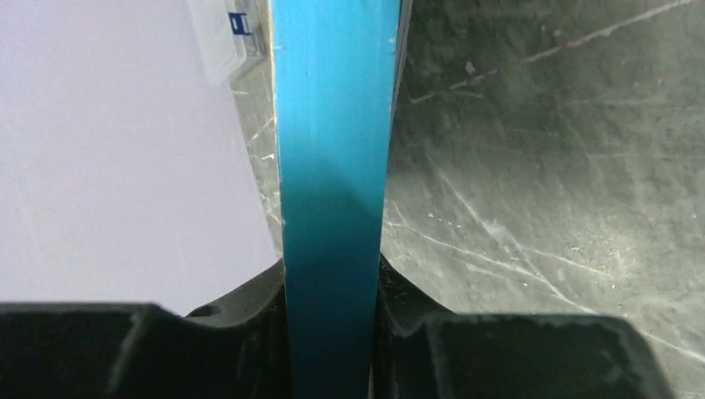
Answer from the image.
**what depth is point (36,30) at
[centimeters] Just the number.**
46.2

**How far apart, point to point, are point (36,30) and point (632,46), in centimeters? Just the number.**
63.6

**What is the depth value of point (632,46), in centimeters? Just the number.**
18.3

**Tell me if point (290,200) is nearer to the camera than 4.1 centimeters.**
No.

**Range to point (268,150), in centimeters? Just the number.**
55.3

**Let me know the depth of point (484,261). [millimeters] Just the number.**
291

